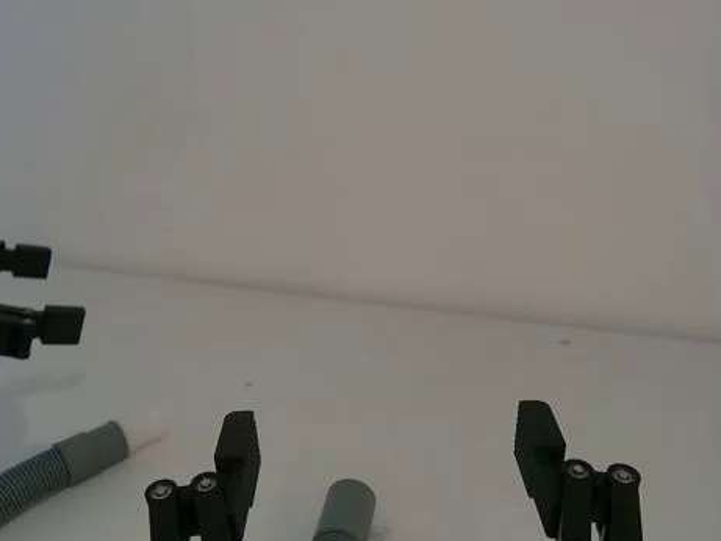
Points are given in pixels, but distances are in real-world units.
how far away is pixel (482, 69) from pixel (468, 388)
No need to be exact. About 25 centimeters
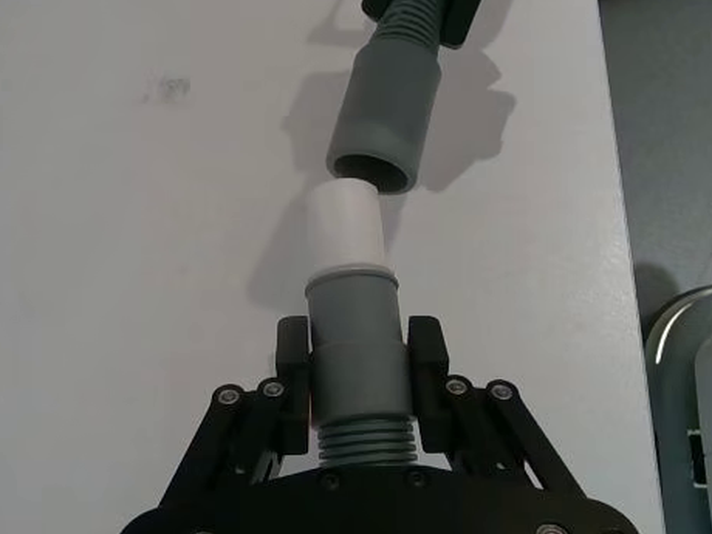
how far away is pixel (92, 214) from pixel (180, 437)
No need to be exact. About 11 centimeters
